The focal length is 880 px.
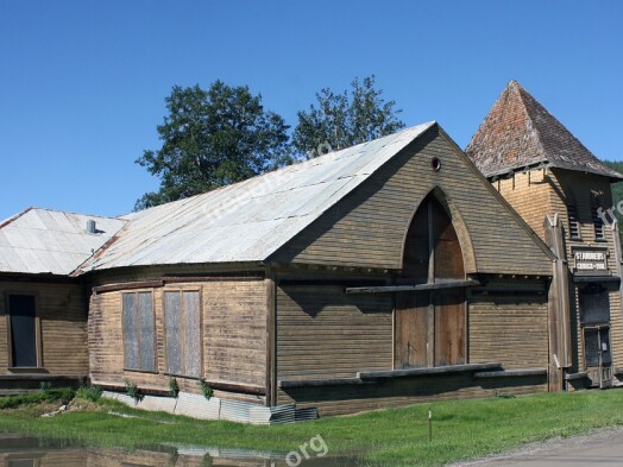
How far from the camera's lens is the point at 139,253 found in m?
27.6

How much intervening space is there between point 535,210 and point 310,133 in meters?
29.3

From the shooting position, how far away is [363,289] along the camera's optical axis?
22752mm

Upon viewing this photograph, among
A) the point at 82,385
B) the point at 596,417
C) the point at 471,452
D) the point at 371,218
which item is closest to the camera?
the point at 471,452

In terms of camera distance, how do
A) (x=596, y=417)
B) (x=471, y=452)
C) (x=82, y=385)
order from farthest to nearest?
(x=82, y=385) > (x=596, y=417) > (x=471, y=452)

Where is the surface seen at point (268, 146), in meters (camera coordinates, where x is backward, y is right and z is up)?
(-57.24, -2.82, 5.65)

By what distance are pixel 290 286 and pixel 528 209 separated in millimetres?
12064

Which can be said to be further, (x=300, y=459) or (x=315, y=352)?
(x=315, y=352)

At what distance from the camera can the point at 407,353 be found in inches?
944

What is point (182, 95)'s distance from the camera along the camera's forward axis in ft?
182

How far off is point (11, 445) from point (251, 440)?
5.21m

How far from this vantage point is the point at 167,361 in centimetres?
2518

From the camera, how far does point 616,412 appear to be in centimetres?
2063

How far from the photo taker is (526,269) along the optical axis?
1071 inches

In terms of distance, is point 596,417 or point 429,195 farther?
point 429,195

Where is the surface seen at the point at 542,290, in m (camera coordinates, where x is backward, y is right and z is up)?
(-28.03, 7.30, -1.80)

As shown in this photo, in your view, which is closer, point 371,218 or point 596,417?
point 596,417

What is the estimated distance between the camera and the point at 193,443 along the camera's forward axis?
1917cm

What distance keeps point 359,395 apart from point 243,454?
233 inches

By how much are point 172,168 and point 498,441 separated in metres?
41.6

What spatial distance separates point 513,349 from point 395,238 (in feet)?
19.5

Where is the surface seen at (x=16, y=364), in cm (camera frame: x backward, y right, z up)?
(-2897, -975, -431)

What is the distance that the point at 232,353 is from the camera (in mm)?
22302
